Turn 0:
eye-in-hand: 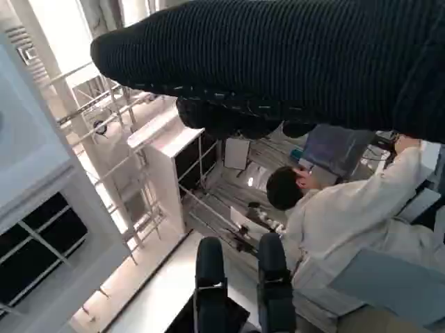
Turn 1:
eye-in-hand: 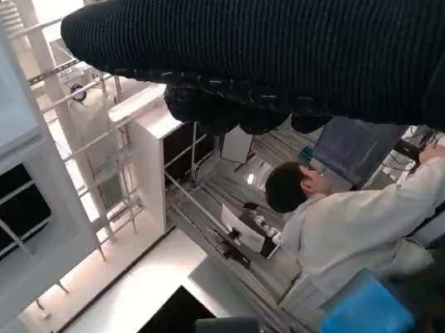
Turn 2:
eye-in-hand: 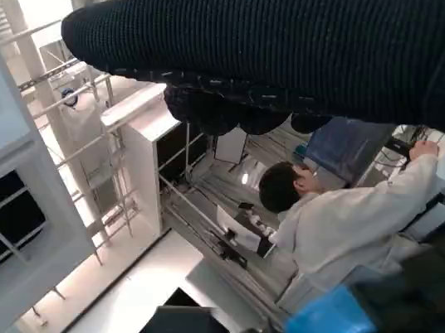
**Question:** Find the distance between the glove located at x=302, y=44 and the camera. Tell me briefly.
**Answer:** 6.0 cm, roughly.

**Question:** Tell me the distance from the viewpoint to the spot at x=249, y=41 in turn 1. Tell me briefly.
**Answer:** I'd estimate 6.5 cm.

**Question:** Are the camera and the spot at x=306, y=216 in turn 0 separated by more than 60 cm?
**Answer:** yep

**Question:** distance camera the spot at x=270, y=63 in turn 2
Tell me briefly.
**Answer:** I'd estimate 6.4 cm.

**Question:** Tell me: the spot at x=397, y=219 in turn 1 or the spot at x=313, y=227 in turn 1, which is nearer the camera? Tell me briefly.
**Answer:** The nearer one is the spot at x=397, y=219 in turn 1.

